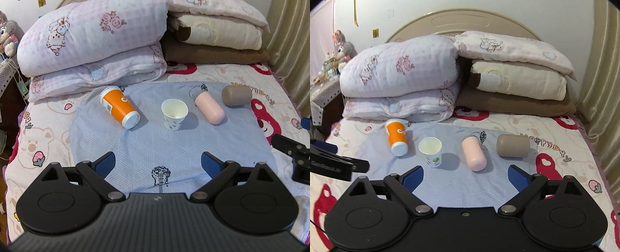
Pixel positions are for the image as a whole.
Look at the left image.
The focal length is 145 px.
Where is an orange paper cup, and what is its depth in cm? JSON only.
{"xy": [119, 106], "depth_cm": 41.7}
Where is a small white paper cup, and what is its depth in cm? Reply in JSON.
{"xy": [174, 114], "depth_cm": 41.5}
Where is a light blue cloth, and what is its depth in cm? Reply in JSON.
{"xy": [174, 151], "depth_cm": 40.4}
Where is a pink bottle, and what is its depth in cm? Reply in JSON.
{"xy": [210, 107], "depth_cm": 43.2}
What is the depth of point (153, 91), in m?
0.540
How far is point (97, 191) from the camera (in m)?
0.062
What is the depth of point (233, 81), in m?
0.612
